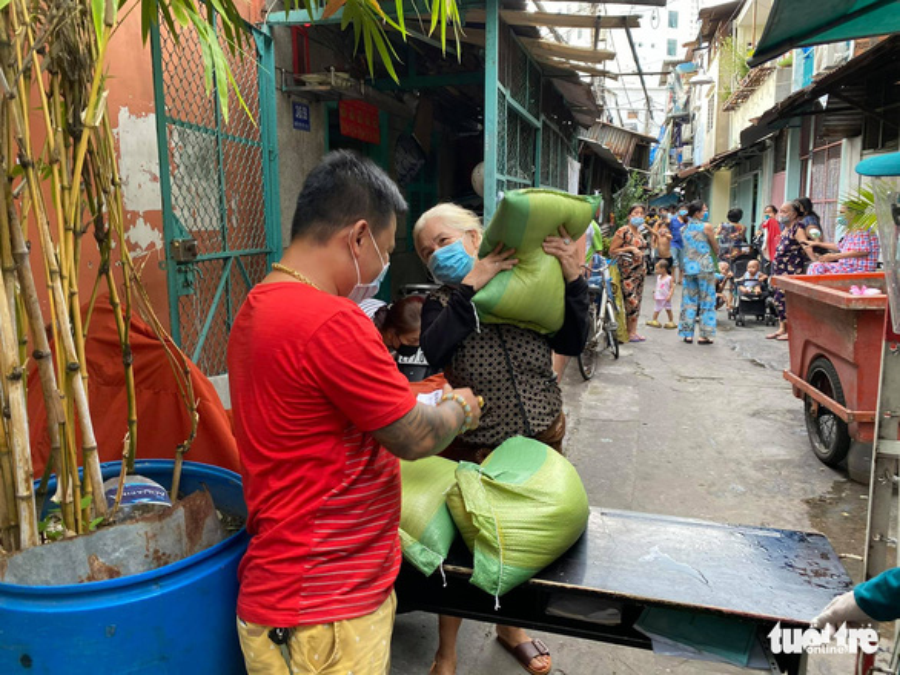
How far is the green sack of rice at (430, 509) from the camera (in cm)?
189.9
